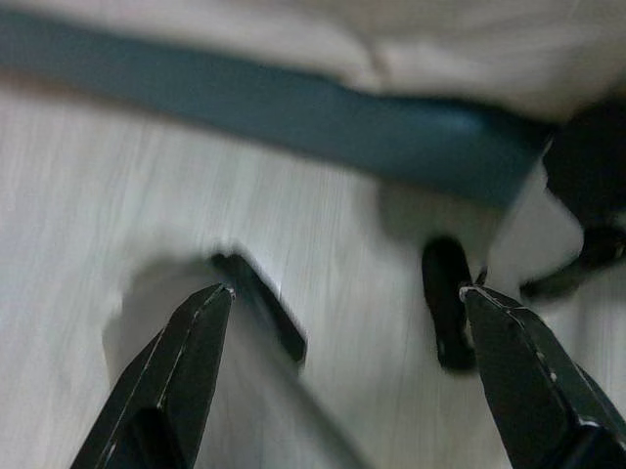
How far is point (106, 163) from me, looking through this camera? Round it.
47 cm.

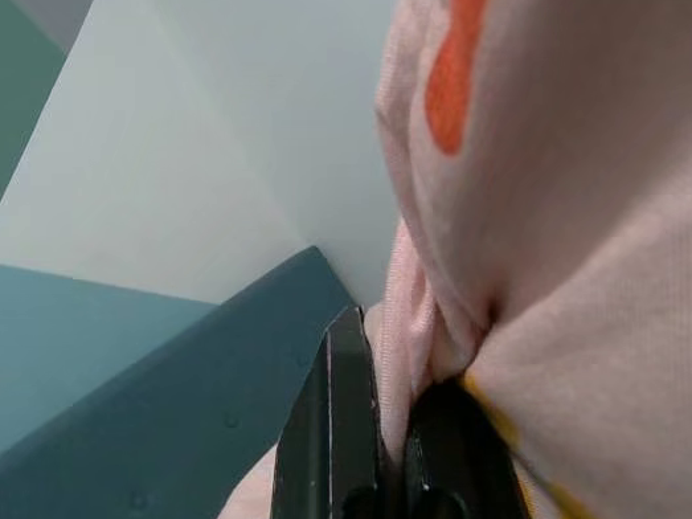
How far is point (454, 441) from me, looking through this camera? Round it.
7 cm.

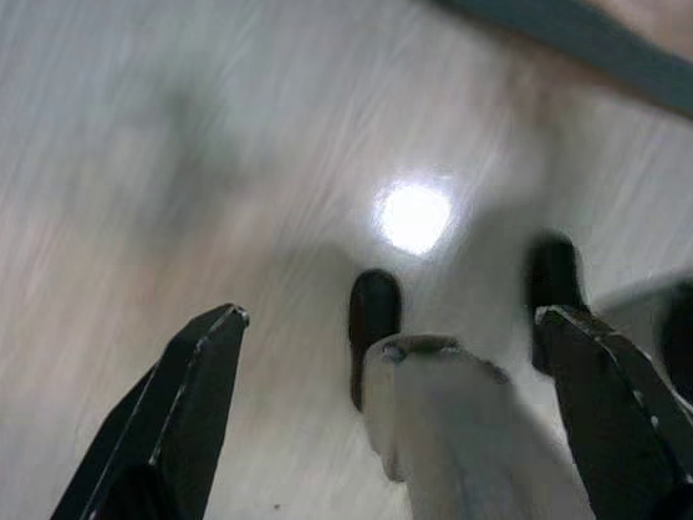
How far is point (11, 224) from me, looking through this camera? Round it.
59 cm.

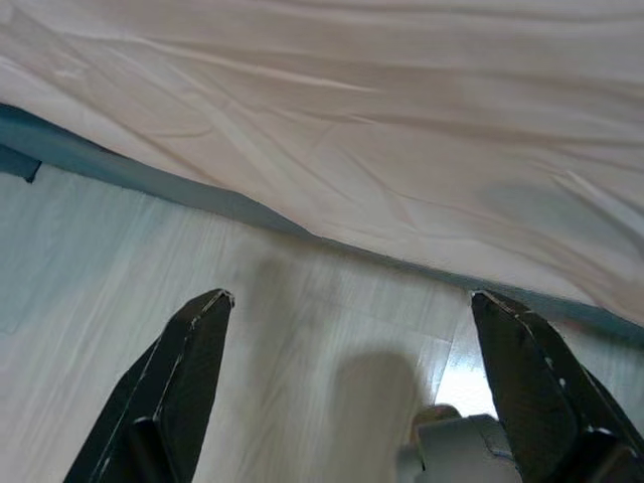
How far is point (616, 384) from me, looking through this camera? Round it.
42 cm.

